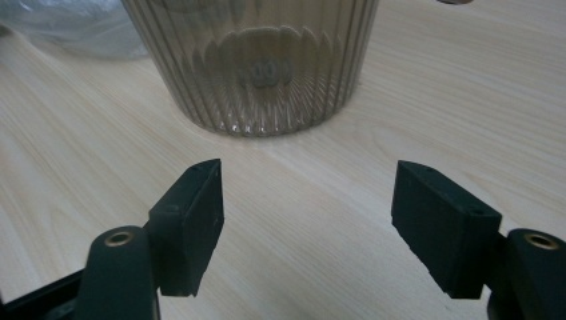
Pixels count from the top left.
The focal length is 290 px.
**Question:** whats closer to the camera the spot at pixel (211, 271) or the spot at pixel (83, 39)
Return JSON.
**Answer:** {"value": "spot at pixel (211, 271)"}

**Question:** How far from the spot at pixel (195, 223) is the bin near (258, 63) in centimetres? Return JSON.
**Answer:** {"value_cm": 12.9}

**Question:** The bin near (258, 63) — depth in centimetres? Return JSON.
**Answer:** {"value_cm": 17.8}

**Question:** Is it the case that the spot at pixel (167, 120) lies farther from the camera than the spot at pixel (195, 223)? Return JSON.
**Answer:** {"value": true}

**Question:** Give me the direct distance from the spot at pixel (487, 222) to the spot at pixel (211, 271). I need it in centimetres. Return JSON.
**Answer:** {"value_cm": 13.8}

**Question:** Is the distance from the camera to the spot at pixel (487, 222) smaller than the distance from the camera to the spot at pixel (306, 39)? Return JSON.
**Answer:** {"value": true}

